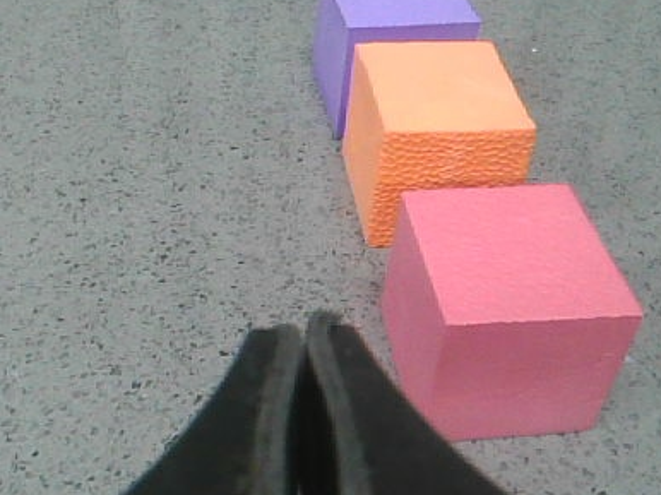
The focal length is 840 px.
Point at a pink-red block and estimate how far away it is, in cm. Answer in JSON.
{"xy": [511, 309], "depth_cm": 24.2}
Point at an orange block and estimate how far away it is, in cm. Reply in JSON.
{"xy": [439, 117], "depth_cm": 31.3}
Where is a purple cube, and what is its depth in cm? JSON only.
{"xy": [389, 0], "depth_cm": 38.3}
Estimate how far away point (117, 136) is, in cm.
39.1
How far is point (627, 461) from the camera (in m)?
0.27
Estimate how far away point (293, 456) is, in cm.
9.6
